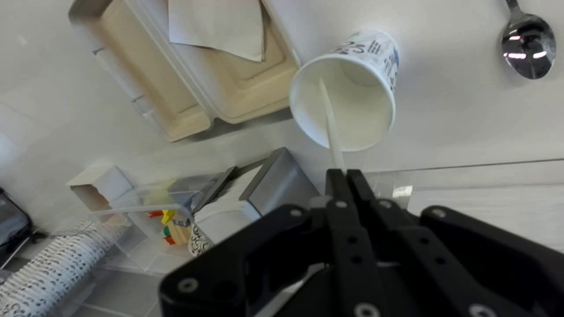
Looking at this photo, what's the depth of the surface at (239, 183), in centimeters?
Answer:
51.6 cm
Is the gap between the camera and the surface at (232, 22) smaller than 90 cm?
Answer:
yes
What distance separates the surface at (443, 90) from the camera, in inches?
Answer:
13.1 in
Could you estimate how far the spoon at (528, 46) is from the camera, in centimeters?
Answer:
26.2 cm
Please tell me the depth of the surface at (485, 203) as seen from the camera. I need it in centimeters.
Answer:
38.1 cm
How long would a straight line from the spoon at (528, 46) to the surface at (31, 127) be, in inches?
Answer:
39.0 in
